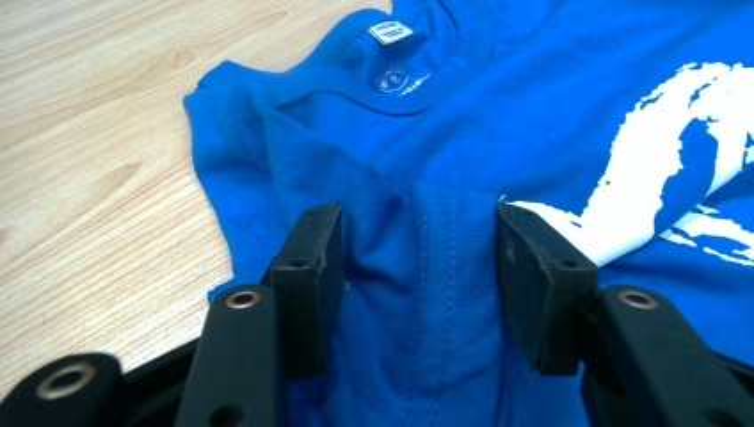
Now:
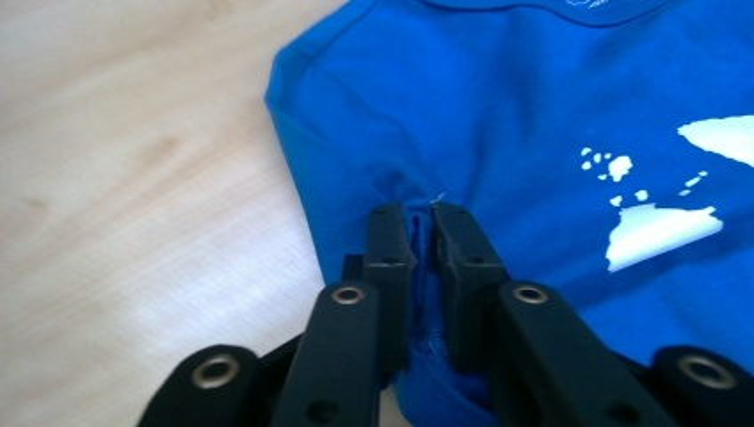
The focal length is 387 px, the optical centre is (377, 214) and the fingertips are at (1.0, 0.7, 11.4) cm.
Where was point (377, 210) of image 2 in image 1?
[310, 212]
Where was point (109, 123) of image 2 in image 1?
[75, 157]
